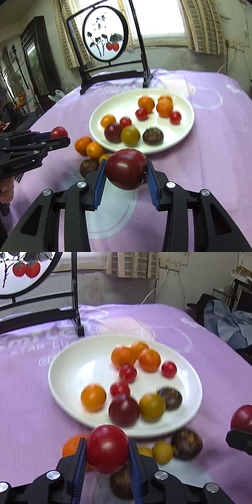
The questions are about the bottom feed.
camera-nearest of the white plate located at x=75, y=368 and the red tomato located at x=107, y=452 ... the red tomato
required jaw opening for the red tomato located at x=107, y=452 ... 3 cm
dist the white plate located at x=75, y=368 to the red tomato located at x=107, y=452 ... 23 cm
